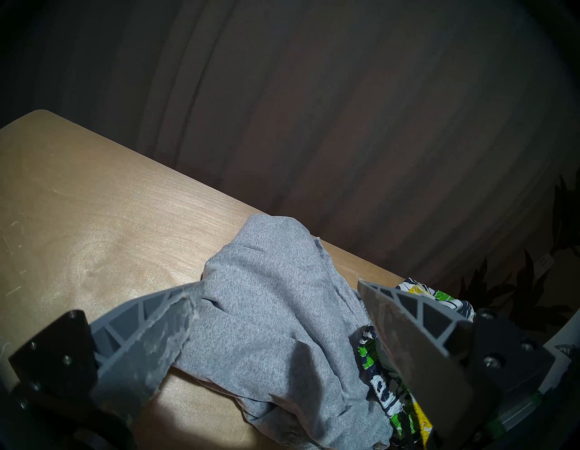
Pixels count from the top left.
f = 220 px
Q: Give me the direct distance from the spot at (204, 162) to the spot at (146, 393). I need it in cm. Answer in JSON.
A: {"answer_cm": 87.5}
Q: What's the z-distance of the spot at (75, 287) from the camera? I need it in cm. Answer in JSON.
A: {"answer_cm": 14.2}
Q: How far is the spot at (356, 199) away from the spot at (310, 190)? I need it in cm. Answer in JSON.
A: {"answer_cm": 19.4}
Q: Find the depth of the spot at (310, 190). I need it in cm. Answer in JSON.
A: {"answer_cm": 90.4}
